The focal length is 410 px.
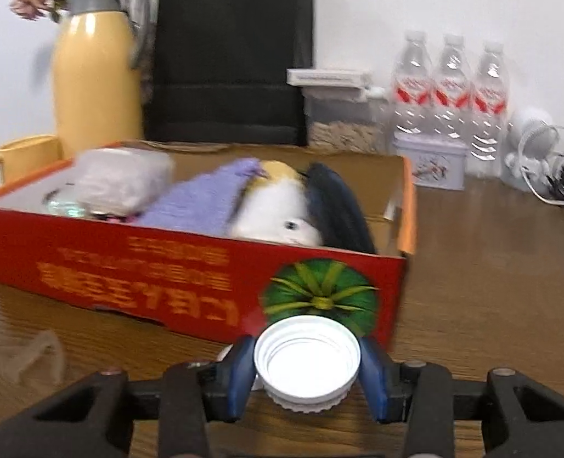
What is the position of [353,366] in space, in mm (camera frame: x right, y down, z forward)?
(24, 46, 129)

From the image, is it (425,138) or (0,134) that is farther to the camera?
(0,134)

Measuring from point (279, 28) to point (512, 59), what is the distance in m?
0.377

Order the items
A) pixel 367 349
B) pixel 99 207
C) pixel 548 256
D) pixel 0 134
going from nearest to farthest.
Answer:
pixel 367 349, pixel 99 207, pixel 548 256, pixel 0 134

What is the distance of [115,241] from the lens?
8.65 inches

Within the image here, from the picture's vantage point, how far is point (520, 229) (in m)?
0.404

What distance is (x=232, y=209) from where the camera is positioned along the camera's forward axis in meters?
0.273

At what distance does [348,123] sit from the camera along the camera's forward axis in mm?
552

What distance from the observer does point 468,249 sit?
35.3 cm

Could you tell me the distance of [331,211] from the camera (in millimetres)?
252

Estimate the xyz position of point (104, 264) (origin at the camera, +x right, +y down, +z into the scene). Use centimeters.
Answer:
(-10.7, 2.0, 23.0)

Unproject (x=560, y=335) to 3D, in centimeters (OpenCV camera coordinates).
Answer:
(19.1, 7.2, 22.6)

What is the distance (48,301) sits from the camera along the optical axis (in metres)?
0.262

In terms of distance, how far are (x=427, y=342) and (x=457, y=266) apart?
0.383 feet

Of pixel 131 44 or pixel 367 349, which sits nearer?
pixel 367 349

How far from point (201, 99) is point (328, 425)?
1.804 ft

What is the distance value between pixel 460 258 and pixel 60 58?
57.2 cm

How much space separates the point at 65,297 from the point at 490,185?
1.902 feet

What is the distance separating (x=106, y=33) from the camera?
492 millimetres

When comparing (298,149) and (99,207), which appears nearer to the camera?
(99,207)

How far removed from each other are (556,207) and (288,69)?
1.414 feet

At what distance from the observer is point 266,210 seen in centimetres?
27.4

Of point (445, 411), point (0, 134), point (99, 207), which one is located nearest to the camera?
point (445, 411)
